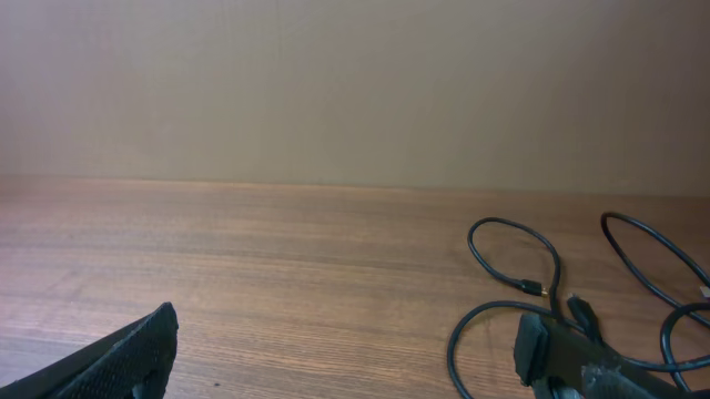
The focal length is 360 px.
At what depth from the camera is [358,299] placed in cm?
38.0

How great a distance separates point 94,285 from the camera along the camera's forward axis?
412mm

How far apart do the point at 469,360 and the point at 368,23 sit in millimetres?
465

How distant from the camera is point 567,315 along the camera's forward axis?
351 millimetres

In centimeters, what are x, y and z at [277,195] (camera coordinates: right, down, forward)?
(-12.7, -0.5, 61.9)

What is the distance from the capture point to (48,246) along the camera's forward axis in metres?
0.492

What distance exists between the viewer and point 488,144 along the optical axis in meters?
0.585

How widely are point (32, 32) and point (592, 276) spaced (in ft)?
3.019

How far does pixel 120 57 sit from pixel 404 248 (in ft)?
1.876

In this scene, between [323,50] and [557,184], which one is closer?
[323,50]

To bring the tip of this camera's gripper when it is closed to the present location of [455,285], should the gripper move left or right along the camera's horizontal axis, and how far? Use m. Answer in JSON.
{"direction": "right", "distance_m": 0.115}

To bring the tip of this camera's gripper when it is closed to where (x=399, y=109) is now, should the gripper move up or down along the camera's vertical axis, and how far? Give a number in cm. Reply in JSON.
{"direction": "up", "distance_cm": 17.9}

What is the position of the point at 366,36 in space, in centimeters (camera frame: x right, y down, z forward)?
(2.3, -24.5, 54.1)

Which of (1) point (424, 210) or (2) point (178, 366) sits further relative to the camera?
(1) point (424, 210)

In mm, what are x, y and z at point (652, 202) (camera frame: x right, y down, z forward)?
(475, 6, 561)

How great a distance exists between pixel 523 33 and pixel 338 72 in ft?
0.899

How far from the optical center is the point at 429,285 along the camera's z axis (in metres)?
0.398

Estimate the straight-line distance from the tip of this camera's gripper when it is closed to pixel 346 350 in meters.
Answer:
0.248

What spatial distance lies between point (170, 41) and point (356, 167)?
0.370 metres

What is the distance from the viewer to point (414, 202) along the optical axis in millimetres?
583

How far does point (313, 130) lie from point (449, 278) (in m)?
0.344

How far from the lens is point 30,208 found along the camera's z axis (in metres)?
0.598

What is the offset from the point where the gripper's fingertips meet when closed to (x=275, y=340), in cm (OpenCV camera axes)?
(-7.0, 9.8, 23.9)

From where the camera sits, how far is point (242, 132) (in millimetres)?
636

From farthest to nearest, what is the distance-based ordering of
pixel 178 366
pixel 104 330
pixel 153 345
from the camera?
pixel 104 330, pixel 178 366, pixel 153 345

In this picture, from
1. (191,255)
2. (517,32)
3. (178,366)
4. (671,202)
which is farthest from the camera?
(671,202)

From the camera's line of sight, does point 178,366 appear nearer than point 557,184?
Yes
